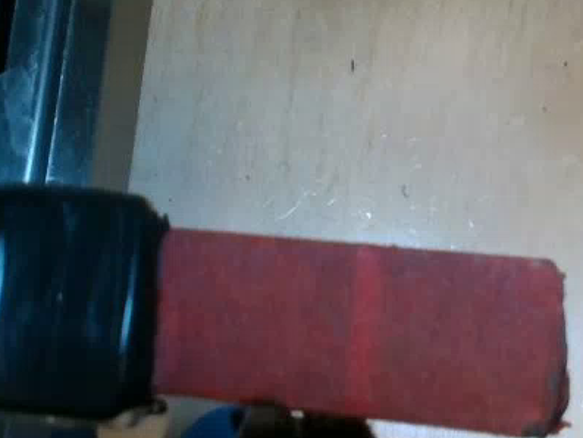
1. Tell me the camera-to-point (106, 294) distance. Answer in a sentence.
The camera is separated from point (106, 294) by 9.7 centimeters.
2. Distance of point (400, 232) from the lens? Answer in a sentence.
The distance between the lens and point (400, 232) is 30.6 centimeters.
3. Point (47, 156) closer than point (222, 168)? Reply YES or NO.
YES
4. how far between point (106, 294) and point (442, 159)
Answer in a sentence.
The distance separating point (106, 294) and point (442, 159) is roughly 22.9 centimeters.
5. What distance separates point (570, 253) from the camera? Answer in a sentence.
Point (570, 253) lies at roughly 30.5 centimeters from the camera.
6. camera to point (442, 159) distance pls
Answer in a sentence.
Point (442, 159) lies at roughly 31.3 centimeters from the camera.
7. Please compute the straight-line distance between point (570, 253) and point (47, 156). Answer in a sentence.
The Euclidean distance from point (570, 253) to point (47, 156) measures 17.4 centimeters.
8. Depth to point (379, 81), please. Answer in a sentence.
The distance from the camera to point (379, 81) is 31.9 centimeters.
